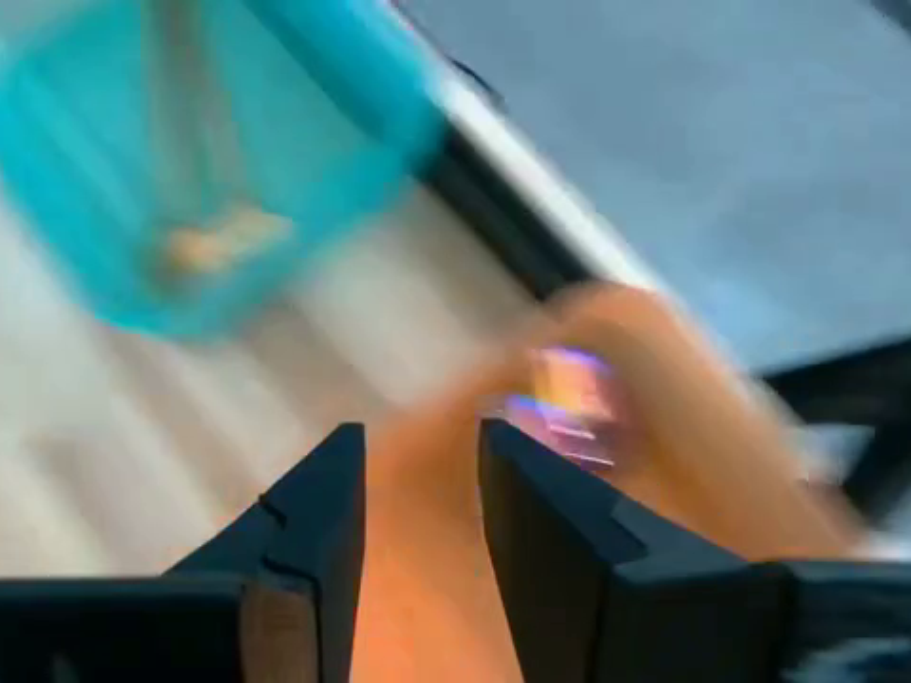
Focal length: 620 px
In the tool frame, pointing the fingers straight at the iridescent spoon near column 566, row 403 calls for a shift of 4.9 centimeters right and 2.5 centimeters down.
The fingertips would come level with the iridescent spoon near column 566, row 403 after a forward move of 7.0 centimeters.
